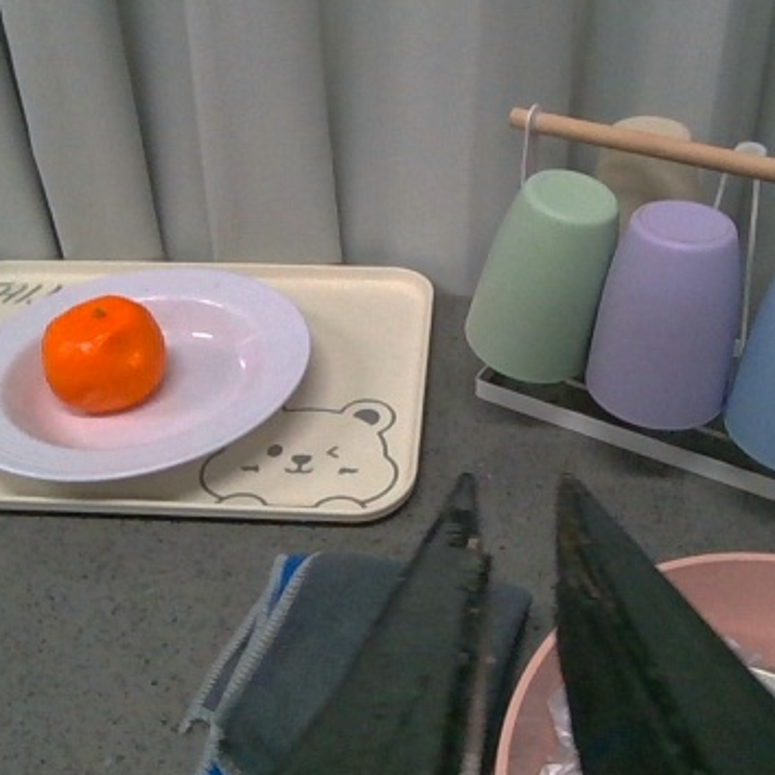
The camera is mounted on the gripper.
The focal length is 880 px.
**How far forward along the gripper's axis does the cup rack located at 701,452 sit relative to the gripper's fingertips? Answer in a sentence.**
Projected onto the approach axis, the distance from the fingertips to the cup rack located at 701,452 comes to 0.324 m.

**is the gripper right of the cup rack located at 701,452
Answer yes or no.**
no

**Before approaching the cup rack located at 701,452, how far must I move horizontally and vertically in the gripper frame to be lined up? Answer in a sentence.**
Move the gripper 0.154 m to the right and 0.265 m down.

